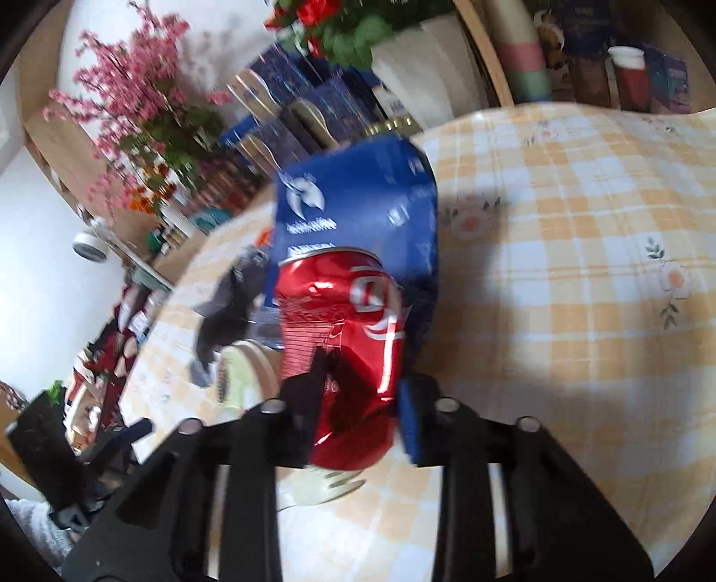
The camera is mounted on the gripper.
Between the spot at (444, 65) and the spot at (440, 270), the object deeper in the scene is the spot at (444, 65).
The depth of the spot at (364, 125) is 581 mm.
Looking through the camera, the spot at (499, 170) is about 234 mm away.
